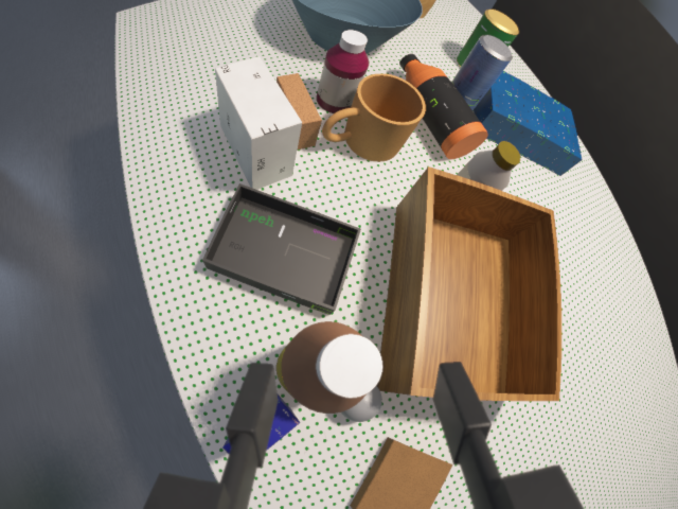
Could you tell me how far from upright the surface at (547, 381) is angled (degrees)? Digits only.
0
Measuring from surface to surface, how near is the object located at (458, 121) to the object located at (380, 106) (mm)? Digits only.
34
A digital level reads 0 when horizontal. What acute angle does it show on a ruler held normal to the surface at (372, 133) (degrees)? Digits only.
1
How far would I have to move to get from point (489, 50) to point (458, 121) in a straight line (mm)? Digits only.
112
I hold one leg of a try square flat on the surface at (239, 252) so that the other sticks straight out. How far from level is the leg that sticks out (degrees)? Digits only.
90
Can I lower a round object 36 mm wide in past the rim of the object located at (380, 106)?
yes
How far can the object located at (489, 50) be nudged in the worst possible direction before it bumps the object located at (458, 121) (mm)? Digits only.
6
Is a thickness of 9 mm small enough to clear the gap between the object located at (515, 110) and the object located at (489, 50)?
no
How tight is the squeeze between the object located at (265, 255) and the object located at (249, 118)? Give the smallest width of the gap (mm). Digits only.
10
